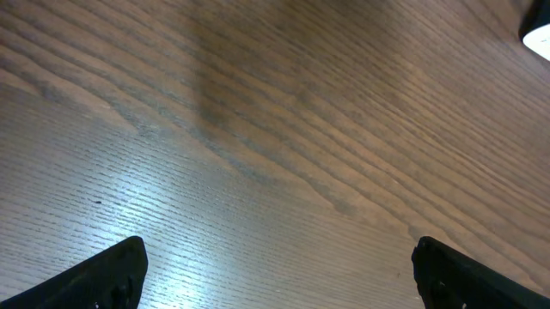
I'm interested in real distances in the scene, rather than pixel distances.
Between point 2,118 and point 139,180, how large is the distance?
0.087 m

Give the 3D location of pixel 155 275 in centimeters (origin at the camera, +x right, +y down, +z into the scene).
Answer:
(-9.2, 9.1, 21.0)

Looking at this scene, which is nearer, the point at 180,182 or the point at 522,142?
the point at 180,182

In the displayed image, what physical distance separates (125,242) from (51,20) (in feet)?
0.527

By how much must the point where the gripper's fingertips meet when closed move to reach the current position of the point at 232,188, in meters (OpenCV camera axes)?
(-0.033, -0.009, 0.116)

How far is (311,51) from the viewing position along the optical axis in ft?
0.672

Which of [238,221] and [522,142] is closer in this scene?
[238,221]

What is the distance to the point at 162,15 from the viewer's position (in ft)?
0.585

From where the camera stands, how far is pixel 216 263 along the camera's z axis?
0.721ft

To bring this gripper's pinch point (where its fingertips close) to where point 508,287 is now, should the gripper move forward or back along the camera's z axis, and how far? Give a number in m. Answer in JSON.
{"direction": "back", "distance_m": 0.031}

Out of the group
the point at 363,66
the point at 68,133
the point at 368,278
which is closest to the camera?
the point at 68,133

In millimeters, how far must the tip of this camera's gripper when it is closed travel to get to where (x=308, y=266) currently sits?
160

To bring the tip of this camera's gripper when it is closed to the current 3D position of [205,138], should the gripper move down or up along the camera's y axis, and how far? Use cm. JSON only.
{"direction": "up", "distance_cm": 4.5}

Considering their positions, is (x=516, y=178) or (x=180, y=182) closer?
(x=180, y=182)

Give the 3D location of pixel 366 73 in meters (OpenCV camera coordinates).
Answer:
(0.070, -0.064, 0.218)

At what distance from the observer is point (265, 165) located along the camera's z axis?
213 millimetres

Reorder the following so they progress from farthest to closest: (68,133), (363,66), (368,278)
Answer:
(368,278) → (363,66) → (68,133)

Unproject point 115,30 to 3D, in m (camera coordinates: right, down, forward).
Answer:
(-0.102, -0.079, 0.174)

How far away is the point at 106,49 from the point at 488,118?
31.4cm

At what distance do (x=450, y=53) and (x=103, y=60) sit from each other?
0.263 metres

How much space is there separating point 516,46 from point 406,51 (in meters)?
0.113

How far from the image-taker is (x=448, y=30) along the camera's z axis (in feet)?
0.746

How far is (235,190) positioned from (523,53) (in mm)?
282

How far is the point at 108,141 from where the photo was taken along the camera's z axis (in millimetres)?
185

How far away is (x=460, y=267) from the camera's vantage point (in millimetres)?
71

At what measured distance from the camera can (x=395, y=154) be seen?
0.238 meters

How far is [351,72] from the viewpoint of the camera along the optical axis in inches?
8.45
